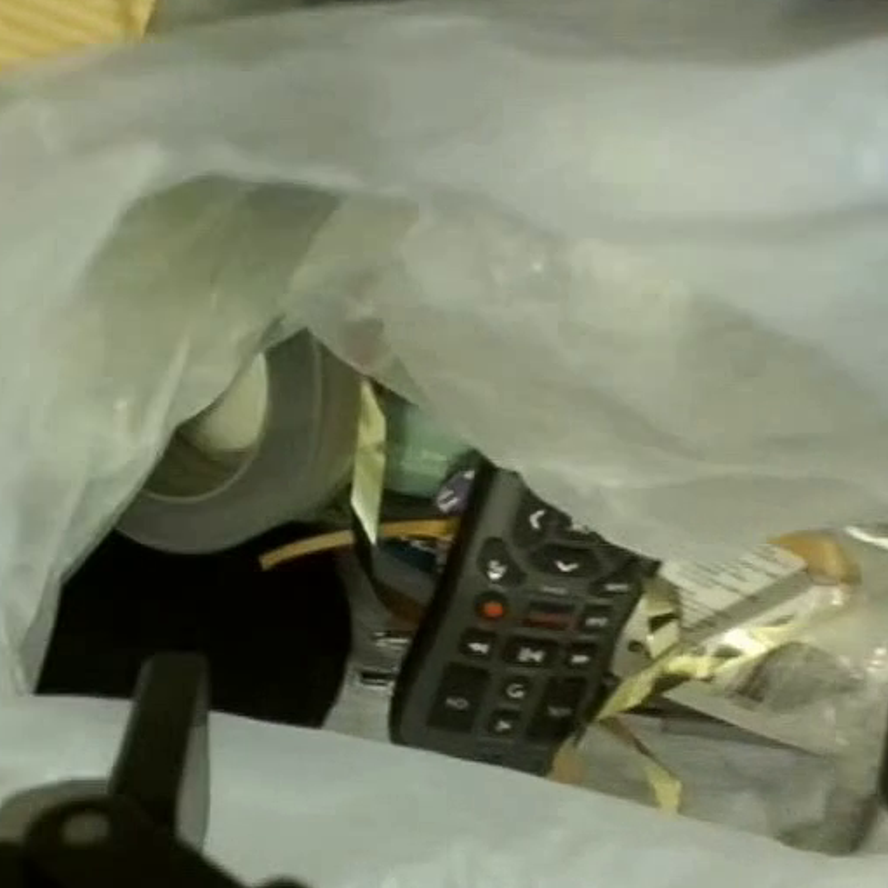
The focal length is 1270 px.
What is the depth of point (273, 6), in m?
0.248
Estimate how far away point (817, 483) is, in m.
0.218
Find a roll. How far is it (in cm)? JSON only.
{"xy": [282, 470], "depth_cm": 27.6}
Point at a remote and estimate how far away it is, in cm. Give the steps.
Position in the image: (518, 635)
Edges: (431, 598), (613, 667)
Span in pixels = sqrt((613 - 431)^2 + (667 - 598)^2) = 195 px
Actual span: about 4.8 cm
Depth = focal length * actual span / span in pixels = 1270 * 4.8 / 195 = 31.3 cm
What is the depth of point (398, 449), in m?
0.287
